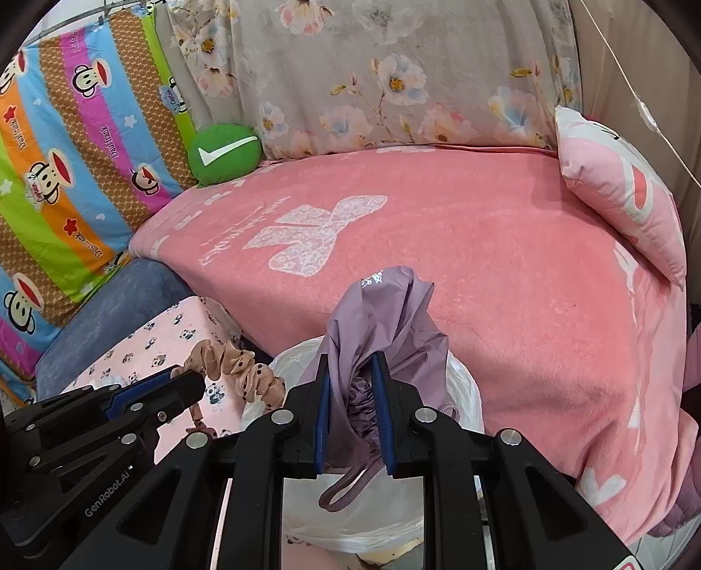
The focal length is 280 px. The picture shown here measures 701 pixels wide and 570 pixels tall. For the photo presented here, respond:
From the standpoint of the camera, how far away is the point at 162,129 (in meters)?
0.870

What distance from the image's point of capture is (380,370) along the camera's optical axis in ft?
0.342

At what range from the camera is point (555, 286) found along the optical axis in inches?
11.20

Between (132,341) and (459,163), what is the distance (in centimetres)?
88.6

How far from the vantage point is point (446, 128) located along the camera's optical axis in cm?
71.1

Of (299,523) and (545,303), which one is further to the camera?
(545,303)

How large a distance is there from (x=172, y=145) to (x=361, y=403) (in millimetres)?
1340

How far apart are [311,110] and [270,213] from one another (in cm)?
52.1

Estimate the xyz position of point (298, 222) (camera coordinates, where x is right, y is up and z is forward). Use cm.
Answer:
(-10.6, 13.0, 56.1)

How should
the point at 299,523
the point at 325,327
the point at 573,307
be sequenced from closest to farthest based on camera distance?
the point at 299,523 → the point at 573,307 → the point at 325,327

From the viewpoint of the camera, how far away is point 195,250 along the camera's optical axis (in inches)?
23.49

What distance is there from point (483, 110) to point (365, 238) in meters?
0.557

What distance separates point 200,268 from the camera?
542 millimetres

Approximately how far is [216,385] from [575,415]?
46.1 centimetres

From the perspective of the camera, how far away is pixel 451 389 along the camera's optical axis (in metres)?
0.253

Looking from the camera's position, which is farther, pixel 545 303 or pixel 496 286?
pixel 496 286

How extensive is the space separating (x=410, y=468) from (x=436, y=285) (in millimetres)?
297

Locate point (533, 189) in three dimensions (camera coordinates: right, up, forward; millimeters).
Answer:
(374, 201, 461)

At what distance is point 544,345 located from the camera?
23.9cm

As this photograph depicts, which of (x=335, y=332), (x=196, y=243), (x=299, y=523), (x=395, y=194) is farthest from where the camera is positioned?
(x=196, y=243)

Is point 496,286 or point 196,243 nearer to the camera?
point 496,286

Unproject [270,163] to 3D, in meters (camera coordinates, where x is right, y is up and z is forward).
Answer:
(-0.358, 0.551, 1.137)

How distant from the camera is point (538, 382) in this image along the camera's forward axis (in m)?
0.232
